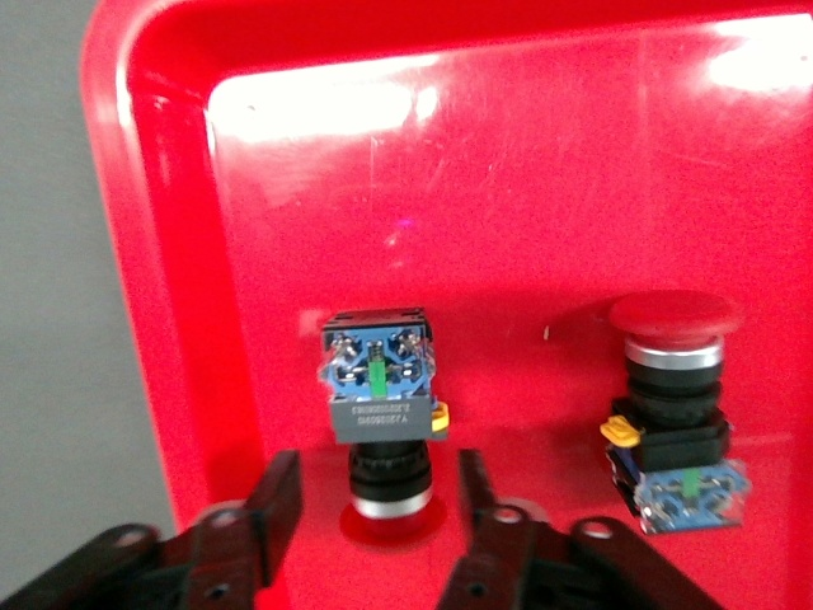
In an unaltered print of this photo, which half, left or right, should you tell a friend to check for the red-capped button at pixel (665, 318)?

right

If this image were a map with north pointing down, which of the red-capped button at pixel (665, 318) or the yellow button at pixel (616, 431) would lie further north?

the yellow button

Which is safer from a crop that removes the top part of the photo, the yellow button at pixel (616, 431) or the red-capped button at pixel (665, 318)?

the yellow button

